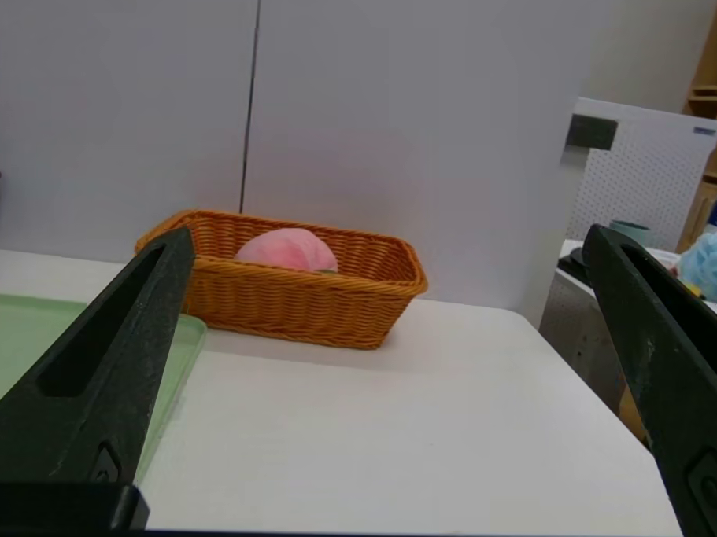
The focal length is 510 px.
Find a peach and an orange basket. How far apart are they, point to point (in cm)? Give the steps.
Peach: at (286, 249), depth ≈ 53.3 cm
Orange basket: at (299, 299), depth ≈ 50.3 cm
Difference in the image plane ≈ 5.3 cm
Depth difference = 53.3 − 50.3 = 3.0 cm
Straight-line distance = √(difference in the image plane² + depth difference²) = √(5.3² + 3.0²) = 6.1 cm
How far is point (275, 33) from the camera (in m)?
0.594
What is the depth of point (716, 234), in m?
0.866
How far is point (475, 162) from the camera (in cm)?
65.6
